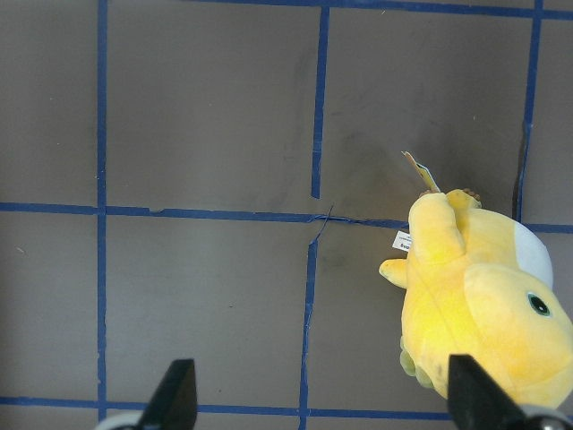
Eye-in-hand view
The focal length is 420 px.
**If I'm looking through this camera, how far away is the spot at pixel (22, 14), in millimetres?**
Depth: 448 mm.

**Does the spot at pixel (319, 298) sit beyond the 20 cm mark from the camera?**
yep

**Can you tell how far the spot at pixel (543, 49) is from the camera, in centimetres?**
I'd estimate 45.5 cm.

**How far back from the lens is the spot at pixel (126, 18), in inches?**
Around 17.7 in.

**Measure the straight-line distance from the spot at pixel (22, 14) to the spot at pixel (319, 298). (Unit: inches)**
It's about 17.8 in.

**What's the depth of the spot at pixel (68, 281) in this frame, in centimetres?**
Roughly 47.9 cm from the viewpoint.

